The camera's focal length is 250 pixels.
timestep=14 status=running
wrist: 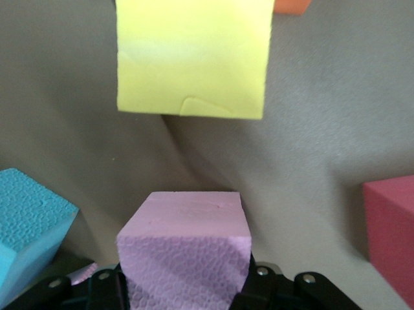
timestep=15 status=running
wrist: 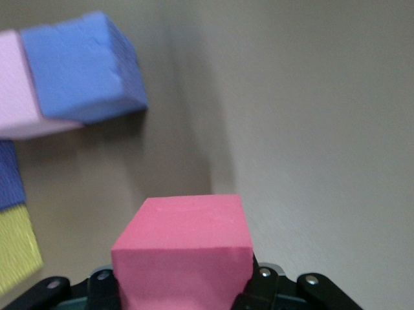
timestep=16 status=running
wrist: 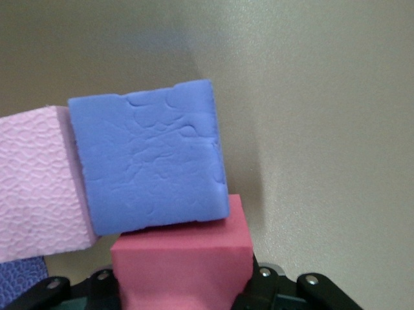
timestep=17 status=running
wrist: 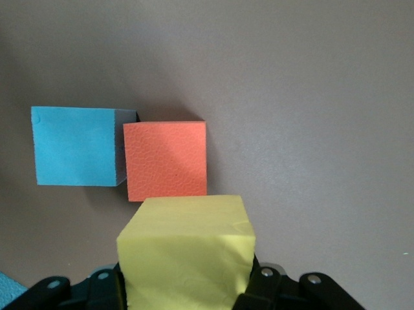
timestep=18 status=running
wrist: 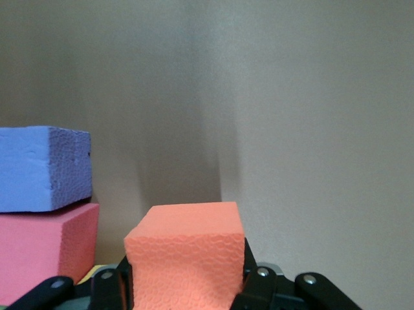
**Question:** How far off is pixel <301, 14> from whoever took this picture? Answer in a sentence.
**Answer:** The z-distance from the camera to pixel <301, 14> is 22.5 centimeters.

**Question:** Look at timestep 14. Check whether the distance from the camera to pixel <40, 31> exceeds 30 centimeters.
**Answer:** no

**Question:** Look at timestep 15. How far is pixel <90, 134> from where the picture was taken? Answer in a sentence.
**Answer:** Along the camera's viewing axis, pixel <90, 134> is 22.8 centimeters out.

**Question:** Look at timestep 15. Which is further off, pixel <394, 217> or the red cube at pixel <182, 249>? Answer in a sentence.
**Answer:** Measured from the camera, the farther of pixel <394, 217> and the red cube at pixel <182, 249> is pixel <394, 217>.

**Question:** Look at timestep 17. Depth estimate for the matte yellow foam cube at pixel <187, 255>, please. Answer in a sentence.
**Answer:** The estimated depth of the matte yellow foam cube at pixel <187, 255> from the camera is 11.6 centimeters.

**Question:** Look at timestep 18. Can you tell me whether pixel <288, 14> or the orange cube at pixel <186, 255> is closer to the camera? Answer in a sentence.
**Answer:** Between pixel <288, 14> and the orange cube at pixel <186, 255>, the one that comes first in depth is the orange cube at pixel <186, 255>.

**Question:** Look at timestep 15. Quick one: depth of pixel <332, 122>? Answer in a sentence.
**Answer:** The scene depth at pixel <332, 122> is 22.0 centimeters.

